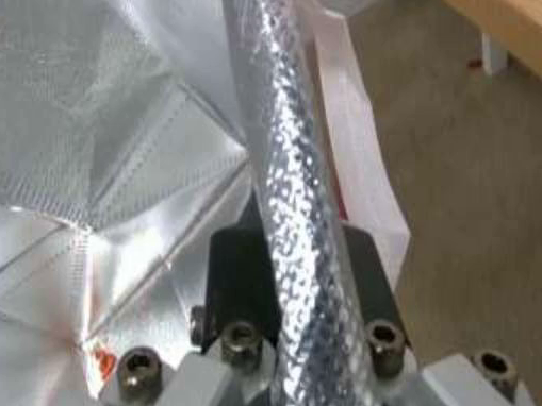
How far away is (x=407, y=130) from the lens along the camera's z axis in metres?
1.253

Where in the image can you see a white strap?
(354, 121)

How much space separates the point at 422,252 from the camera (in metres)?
1.057

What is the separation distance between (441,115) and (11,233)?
1132mm

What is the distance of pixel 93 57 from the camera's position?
0.801 feet

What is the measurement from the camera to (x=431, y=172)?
3.816ft

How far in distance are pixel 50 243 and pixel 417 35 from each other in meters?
1.319

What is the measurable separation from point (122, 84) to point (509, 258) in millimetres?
912

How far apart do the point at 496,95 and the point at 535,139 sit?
0.140 m

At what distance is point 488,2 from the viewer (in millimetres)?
253

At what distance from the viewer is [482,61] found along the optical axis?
4.287ft

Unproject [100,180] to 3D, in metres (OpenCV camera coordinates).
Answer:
(-0.096, -0.009, 0.283)

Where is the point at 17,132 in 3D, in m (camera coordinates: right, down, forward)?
(-0.127, -0.026, 0.249)

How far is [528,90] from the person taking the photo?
47.86 inches

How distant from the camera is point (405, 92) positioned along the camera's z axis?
4.346 feet
